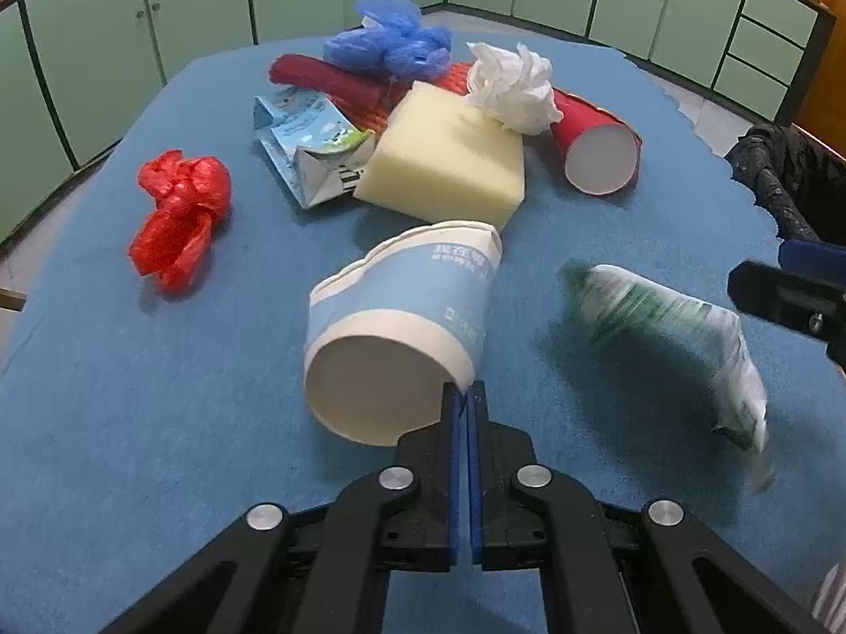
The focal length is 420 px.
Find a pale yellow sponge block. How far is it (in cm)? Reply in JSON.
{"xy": [444, 162], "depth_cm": 19.6}
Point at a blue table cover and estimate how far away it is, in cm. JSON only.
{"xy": [144, 417], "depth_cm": 14.2}
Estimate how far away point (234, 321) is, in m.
0.180
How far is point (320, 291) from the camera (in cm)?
14.3
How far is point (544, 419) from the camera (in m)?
0.164
